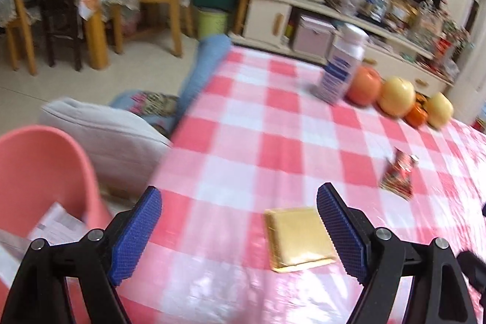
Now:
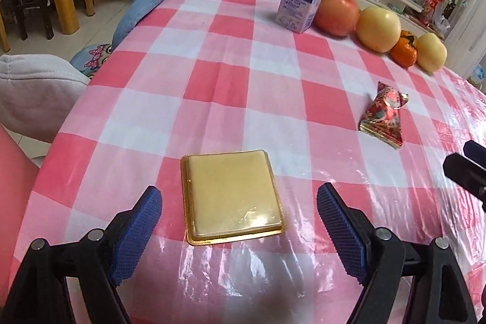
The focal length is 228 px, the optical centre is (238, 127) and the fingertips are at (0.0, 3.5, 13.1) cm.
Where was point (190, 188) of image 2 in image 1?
[275, 234]
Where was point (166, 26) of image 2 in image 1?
[229, 97]
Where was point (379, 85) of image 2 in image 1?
[395, 150]
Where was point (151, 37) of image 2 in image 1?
[219, 106]
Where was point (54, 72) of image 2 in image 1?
[135, 129]
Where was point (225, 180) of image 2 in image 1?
[299, 228]
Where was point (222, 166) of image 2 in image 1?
[296, 219]
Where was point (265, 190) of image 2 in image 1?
[324, 234]
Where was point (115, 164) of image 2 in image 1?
[213, 217]
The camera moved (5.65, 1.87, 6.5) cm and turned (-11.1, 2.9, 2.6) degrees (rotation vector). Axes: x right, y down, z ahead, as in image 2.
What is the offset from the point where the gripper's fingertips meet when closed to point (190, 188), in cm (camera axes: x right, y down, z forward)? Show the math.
In image 1: (275, 234)
Lens distortion: too large to triangulate
Depth ≈ 13.6 cm
Right of the camera ≈ -3.0 cm
Down from the camera ≈ 3.8 cm
Offset = (right, down, depth) - fingertips = (-3.0, 3.8, 13.6) - (0.0, 3.5, 13.1) = (-3.0, 0.3, 0.5) cm
If I closed now, would that point be between the fingertips? maybe
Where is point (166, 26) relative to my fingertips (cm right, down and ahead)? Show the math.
In image 1: (229, 97)
Lens distortion: too large to triangulate
Depth ≈ 25.6 cm
Right of the camera ≈ -9.1 cm
Down from the camera ≈ -12.6 cm
Offset = (right, down, depth) - fingertips = (-9.1, -12.6, 25.6) - (0.0, 3.5, 13.1) = (-9.1, -16.1, 12.5) cm
If I closed now, would that point be between the fingertips? no
